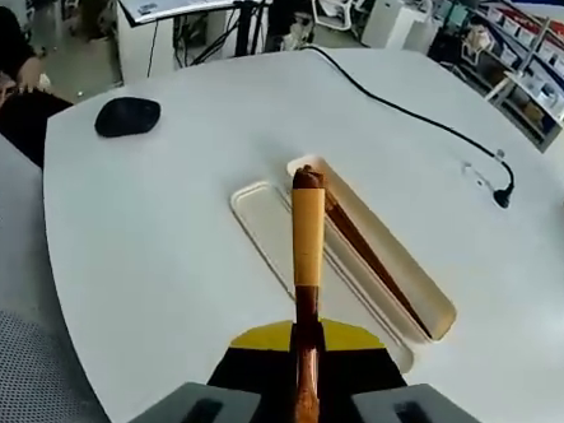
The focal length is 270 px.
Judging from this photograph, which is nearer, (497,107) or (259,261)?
(259,261)

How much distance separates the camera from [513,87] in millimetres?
2892

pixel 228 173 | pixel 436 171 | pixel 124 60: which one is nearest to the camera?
pixel 228 173

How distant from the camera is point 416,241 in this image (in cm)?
28.9

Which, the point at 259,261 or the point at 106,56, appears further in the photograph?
the point at 106,56

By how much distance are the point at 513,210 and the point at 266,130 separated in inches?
18.28

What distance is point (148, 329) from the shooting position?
19.1 centimetres

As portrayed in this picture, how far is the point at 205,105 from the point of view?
0.371 metres

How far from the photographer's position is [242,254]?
0.248 metres

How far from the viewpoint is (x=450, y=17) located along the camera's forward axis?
8.051ft

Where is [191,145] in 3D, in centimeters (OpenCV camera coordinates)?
(-11.4, -8.1, 31.9)

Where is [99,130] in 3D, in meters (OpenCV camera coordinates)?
(-0.251, -0.106, 0.296)

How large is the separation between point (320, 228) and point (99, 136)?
13.54 inches

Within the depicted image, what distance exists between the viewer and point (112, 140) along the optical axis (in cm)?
30.3

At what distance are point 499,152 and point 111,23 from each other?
3.685 m

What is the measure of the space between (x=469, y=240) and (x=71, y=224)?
0.490 m

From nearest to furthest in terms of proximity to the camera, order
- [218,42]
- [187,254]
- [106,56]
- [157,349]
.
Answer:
[157,349], [187,254], [218,42], [106,56]

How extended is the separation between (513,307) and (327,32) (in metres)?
3.701

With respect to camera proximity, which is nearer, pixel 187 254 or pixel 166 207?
pixel 187 254

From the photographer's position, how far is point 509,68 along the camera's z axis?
9.475ft

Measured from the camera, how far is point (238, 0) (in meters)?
0.401

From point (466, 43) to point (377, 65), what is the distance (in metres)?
4.085

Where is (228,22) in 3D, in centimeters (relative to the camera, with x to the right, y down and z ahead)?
(-45.2, -147.7, 172.1)
